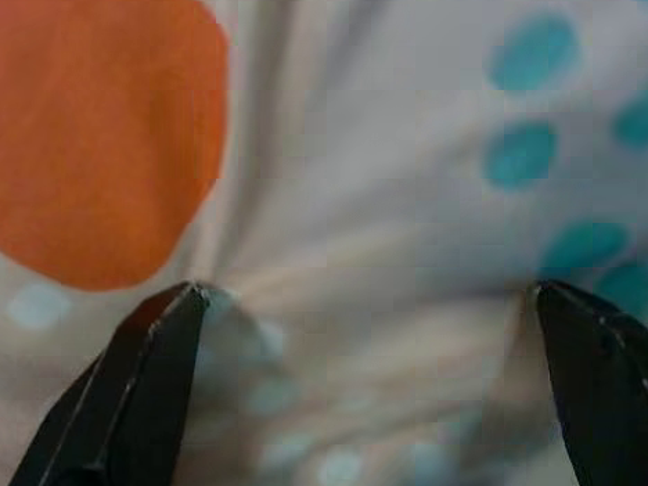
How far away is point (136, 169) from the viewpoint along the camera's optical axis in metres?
0.099

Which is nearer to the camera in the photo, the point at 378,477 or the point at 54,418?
the point at 54,418

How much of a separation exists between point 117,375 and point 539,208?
7.5cm

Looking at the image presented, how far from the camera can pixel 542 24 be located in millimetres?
84

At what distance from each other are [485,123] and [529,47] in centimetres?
1.3

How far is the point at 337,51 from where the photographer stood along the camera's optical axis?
0.085 meters

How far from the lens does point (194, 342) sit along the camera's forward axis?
0.099 meters

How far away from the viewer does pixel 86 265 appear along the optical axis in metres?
0.100

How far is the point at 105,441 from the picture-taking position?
0.233ft

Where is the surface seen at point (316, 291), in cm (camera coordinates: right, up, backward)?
(-0.1, -0.9, -10.5)

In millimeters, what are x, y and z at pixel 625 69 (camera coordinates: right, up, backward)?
(47, 27, -86)

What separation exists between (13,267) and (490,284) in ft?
0.275

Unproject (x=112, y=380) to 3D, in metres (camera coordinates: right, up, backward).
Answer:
(-0.029, -0.019, -0.079)

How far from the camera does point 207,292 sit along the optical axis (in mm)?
103

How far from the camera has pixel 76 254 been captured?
0.100 m

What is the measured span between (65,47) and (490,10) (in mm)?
64

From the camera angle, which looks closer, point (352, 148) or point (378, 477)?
point (352, 148)

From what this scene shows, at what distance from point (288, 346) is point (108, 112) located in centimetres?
5.4

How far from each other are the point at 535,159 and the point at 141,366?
7.0cm

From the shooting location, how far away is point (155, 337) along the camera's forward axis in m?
0.085
